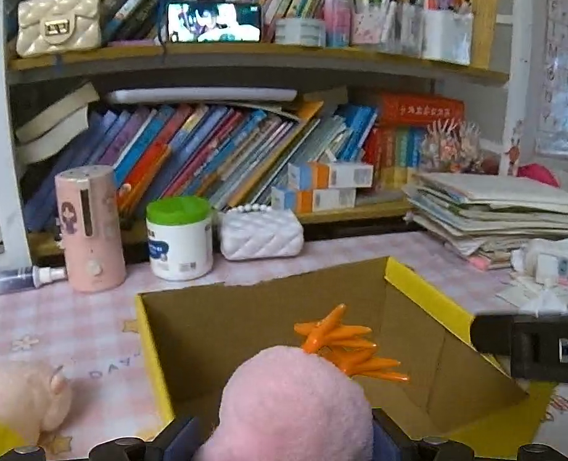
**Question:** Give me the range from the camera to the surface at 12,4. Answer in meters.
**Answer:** 0.533

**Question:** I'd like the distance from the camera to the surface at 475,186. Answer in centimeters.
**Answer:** 73.8

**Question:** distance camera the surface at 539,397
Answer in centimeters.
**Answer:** 23.9

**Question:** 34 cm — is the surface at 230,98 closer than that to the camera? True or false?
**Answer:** false

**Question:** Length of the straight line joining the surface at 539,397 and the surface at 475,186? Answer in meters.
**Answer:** 0.556

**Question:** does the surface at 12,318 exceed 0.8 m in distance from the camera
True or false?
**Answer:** false

